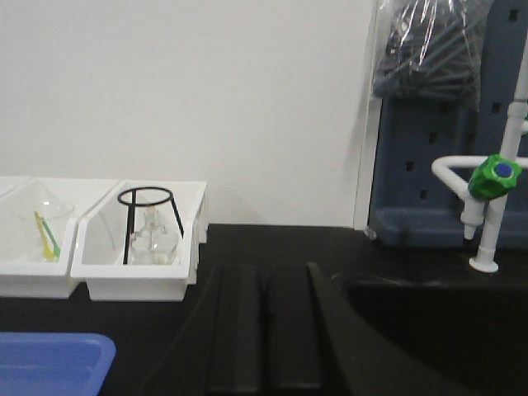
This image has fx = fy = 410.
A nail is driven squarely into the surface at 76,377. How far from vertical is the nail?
around 5°
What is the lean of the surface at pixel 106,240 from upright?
around 1°
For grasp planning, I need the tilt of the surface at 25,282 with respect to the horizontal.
around 75°
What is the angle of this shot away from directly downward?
around 69°
